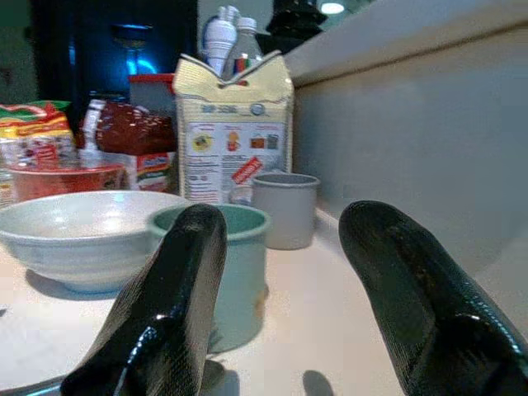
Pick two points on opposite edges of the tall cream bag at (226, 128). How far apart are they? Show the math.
Actual size ≈ 14.9 cm
Endpoints: (178, 130), (290, 126)
Size in pixels = sqrt((290 - 178)^2 + (130 - 126)^2) = 112 px
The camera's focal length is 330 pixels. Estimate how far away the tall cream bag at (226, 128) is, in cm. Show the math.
Distance = focal length * actual size / size in pixels = 330 * 14.9 / 112 = 43.9 cm
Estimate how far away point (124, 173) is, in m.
0.47
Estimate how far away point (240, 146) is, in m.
0.44
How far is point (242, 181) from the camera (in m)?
0.46
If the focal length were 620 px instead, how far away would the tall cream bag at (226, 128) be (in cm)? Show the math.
Distance = focal length * actual size / size in pixels = 620 * 14.9 / 112 = 82.5 cm
